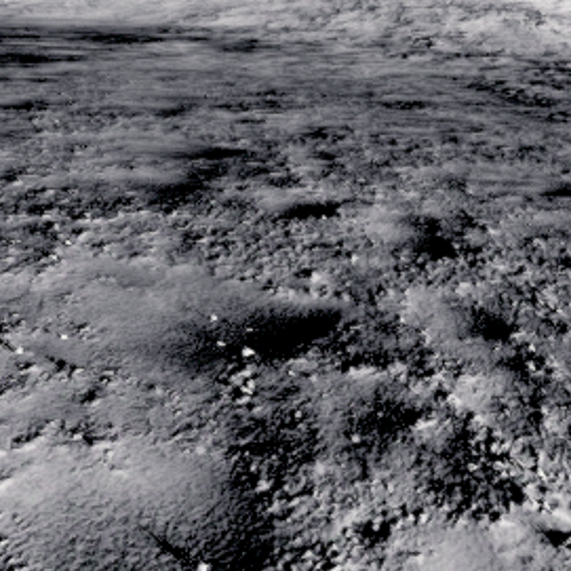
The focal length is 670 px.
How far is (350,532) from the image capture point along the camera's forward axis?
8.84ft

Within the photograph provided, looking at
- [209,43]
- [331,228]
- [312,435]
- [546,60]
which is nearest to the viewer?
[312,435]

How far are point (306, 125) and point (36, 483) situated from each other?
323 inches

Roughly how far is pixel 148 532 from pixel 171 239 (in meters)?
2.69

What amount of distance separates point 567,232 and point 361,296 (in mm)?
2969

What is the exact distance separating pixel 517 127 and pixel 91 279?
10167mm

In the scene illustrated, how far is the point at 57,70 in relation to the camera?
12460 mm

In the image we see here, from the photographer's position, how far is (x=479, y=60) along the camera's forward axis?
85.6ft

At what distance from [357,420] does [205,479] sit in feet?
2.77

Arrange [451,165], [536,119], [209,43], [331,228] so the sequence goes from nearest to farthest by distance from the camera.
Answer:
[331,228] < [451,165] < [536,119] < [209,43]

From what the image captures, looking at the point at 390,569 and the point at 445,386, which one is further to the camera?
the point at 445,386

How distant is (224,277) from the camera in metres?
4.41

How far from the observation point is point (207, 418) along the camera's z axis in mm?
3063

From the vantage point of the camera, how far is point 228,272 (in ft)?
14.7

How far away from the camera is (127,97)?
33.8ft

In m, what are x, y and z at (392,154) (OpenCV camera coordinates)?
(1.30, -1.69, 8.82)

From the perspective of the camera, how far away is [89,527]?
2.39 metres

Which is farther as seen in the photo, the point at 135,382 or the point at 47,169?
the point at 47,169

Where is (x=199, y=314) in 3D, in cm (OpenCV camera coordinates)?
(-50, 15, 386)

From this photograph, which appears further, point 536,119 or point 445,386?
point 536,119

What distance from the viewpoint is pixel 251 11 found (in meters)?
34.1

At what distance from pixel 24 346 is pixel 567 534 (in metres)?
2.34

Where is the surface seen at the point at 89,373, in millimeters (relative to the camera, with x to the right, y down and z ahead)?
(-918, 407, 3143)
